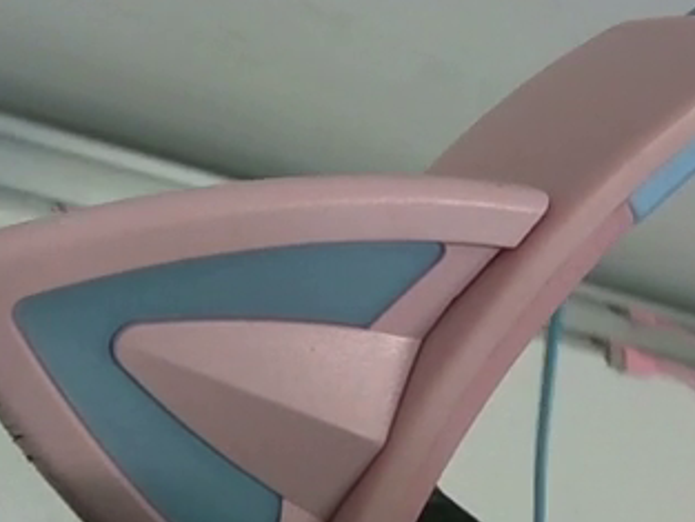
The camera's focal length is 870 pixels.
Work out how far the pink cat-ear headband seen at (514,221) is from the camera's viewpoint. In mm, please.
Close to 78 mm.
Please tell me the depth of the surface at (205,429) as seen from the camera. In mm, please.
Estimated at 71 mm.
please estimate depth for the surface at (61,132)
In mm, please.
I'd estimate 486 mm.
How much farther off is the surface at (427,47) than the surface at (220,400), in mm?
364 mm more distance.
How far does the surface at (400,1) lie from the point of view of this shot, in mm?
It's about 405 mm away.
